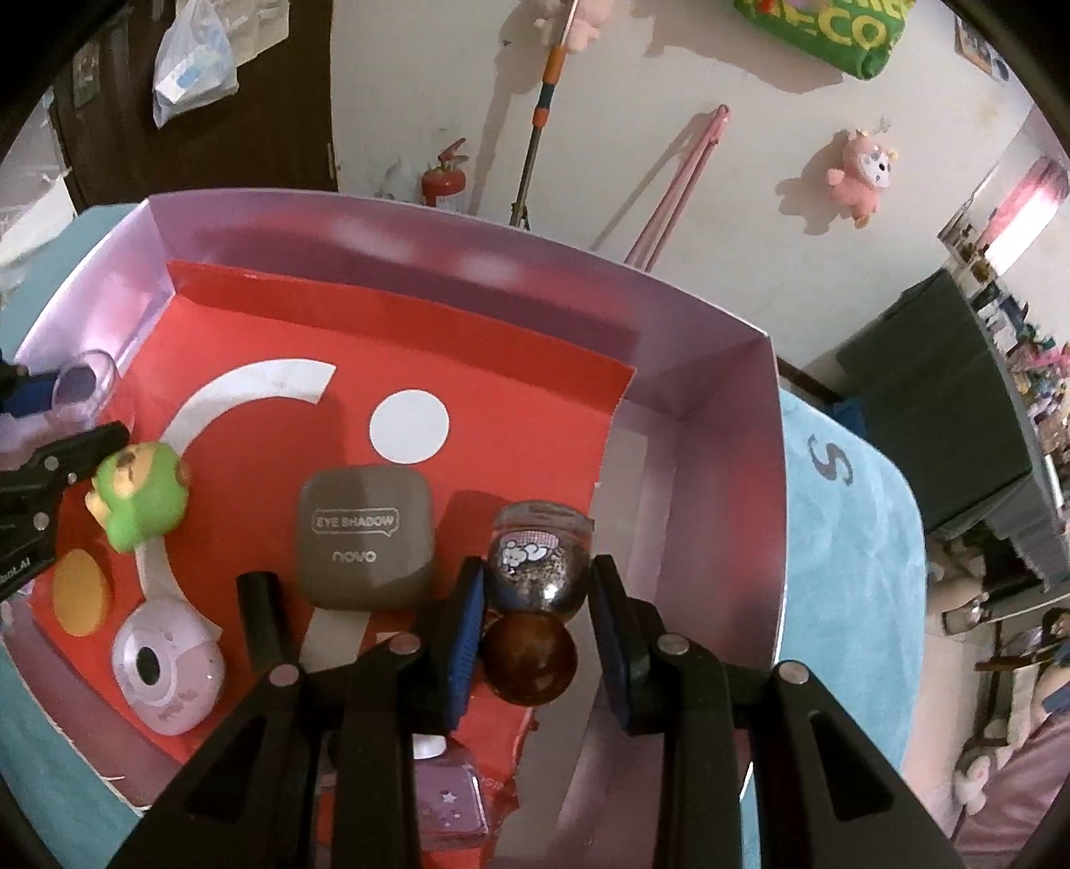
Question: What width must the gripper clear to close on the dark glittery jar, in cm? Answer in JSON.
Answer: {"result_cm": 2.7}

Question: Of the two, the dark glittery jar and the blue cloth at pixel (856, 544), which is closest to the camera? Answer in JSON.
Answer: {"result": "dark glittery jar"}

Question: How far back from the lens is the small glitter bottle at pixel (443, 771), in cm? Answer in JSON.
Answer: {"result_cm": 9.4}

